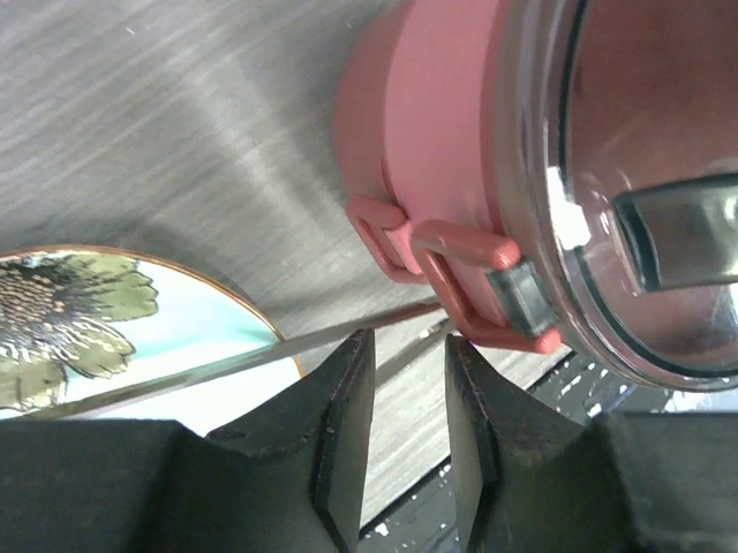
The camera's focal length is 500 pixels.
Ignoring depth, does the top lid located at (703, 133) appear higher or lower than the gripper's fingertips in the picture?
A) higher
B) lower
A)

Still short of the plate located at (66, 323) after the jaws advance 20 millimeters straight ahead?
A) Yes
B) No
A)

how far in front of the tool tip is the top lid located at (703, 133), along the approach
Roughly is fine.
9 millimeters.

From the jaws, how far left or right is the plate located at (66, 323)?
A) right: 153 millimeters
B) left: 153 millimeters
B)

